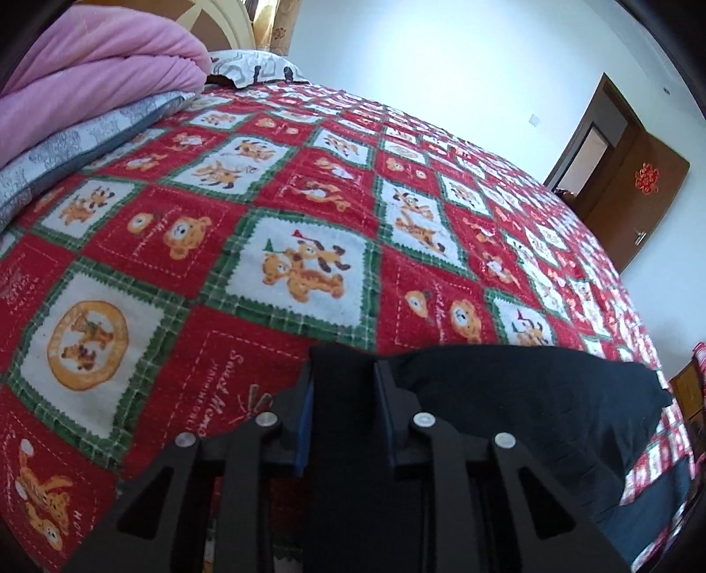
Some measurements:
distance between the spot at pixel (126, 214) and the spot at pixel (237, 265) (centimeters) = 11
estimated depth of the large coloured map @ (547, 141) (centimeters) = large coloured map not visible
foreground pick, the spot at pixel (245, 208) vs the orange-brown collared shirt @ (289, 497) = can't see any orange-brown collared shirt
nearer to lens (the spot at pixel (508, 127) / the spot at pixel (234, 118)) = spot at pixel (234, 118)
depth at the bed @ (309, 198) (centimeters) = 21
